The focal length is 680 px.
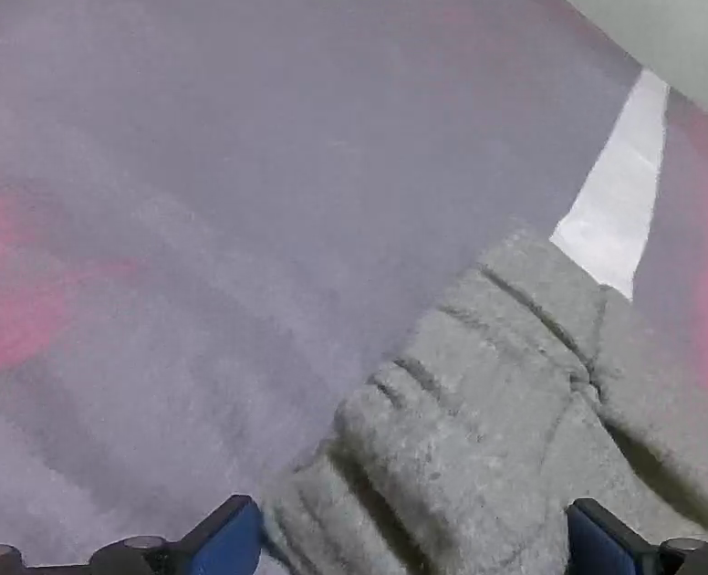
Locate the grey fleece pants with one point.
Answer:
(478,419)

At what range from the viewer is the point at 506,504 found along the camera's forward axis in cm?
12.7

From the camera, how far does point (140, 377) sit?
0.15 metres

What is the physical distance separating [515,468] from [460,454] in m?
0.01

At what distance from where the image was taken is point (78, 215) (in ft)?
0.58

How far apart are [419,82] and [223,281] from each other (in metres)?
0.24

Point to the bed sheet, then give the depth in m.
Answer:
(95, 191), 0.187 m

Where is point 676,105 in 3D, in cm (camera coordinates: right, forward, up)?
(47.0, 90.9, 27.8)

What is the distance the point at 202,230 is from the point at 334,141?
0.10 m

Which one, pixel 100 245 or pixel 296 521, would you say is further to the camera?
pixel 100 245

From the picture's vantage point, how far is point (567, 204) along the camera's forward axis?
360 millimetres

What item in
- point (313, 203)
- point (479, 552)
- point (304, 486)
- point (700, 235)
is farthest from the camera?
point (700, 235)

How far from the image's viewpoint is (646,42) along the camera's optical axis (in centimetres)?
153.5

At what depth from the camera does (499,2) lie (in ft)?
2.31

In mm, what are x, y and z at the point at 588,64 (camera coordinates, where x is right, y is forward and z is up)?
(259, 715, 257)

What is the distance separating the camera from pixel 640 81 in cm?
85.9

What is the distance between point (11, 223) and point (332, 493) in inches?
4.23

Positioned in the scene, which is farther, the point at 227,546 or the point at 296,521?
the point at 296,521

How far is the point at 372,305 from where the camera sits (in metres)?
0.21
